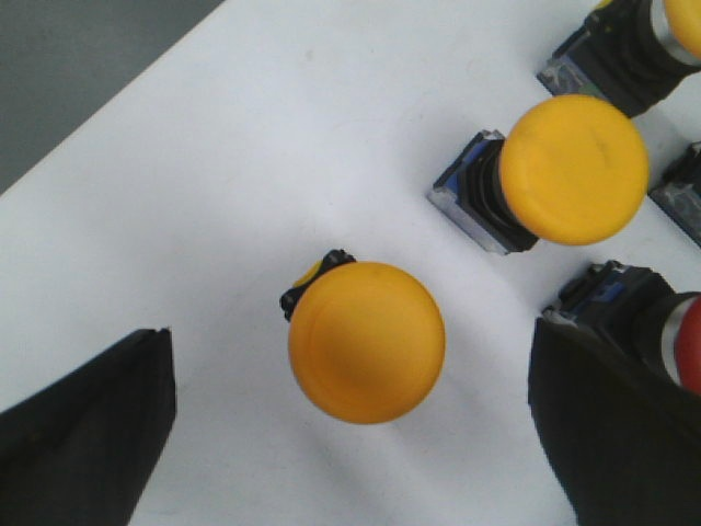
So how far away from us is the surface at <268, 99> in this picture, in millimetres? Approximately 202 millimetres.
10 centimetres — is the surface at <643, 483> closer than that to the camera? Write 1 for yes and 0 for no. 1
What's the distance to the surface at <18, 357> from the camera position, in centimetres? The surface at <18, 357> sits about 19.1 centimetres away.
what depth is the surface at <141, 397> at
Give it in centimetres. 9.2 centimetres from the camera.
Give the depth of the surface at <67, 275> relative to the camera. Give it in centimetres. Depth: 19.3 centimetres.
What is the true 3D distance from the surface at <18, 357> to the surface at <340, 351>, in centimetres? About 13.2 centimetres apart.
